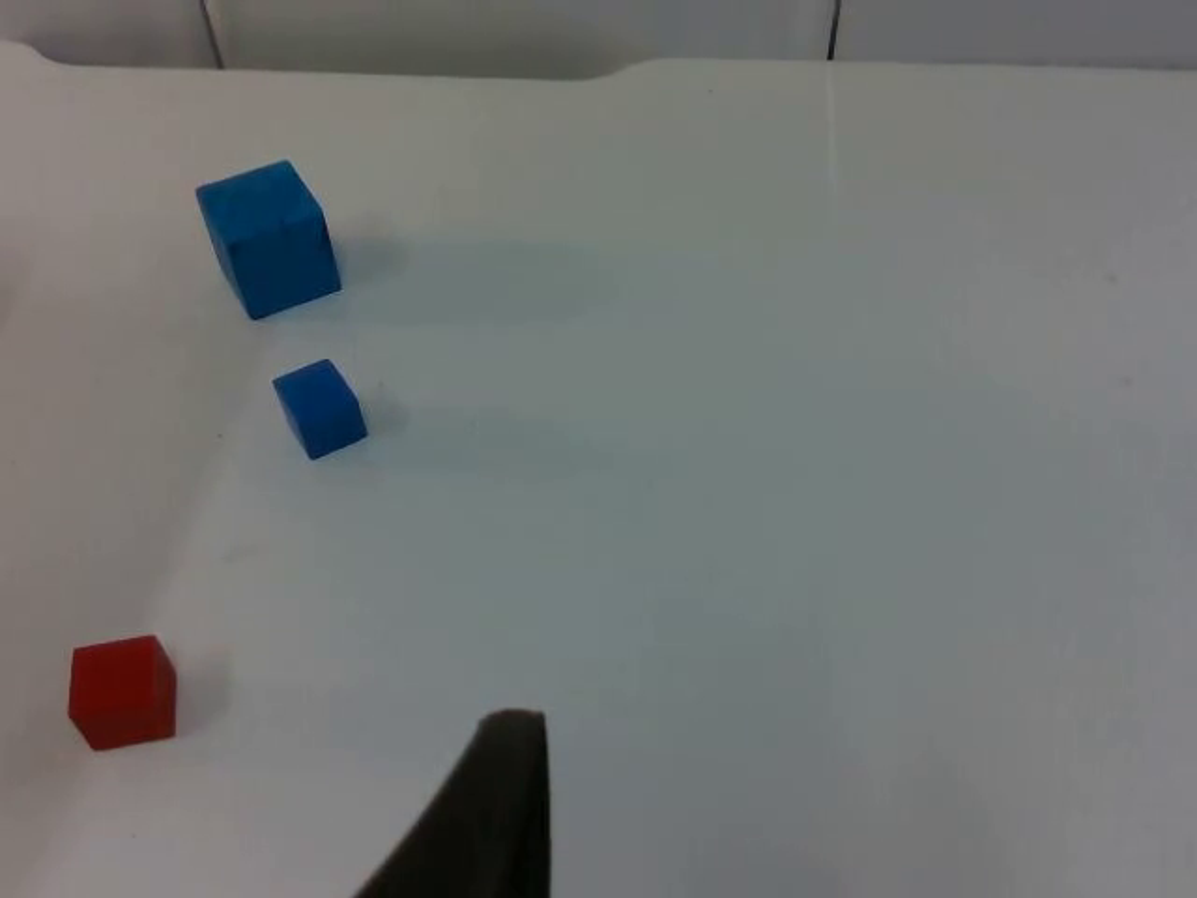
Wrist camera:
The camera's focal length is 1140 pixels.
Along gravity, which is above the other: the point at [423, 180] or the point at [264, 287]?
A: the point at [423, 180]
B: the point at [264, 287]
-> B
